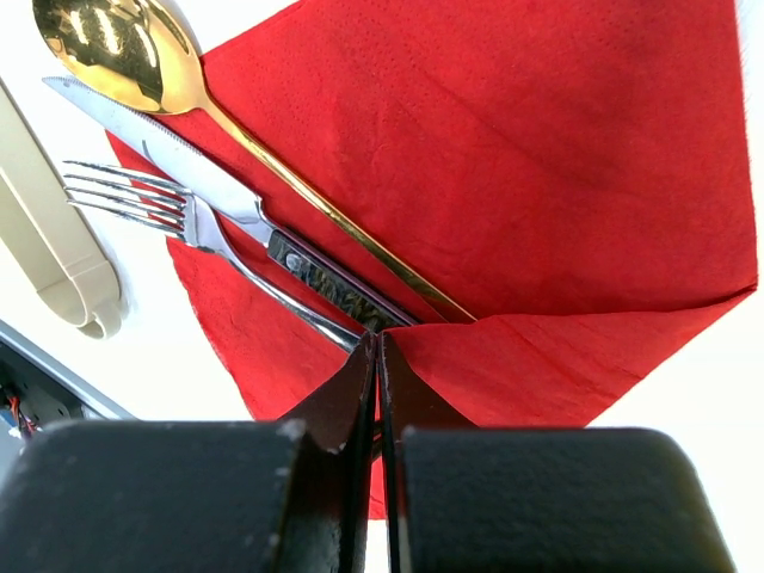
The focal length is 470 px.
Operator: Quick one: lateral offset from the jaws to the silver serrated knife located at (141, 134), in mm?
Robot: left by 87 millimetres
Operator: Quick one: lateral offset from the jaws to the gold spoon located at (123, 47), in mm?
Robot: left by 76 millimetres
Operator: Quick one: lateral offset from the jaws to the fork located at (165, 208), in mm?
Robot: left by 84 millimetres
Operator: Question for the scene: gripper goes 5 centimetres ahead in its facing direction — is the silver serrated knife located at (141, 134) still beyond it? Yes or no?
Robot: yes
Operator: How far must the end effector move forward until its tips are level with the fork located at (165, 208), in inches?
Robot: ~2 inches
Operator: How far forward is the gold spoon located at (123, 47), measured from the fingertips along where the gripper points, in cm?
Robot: ~6 centimetres
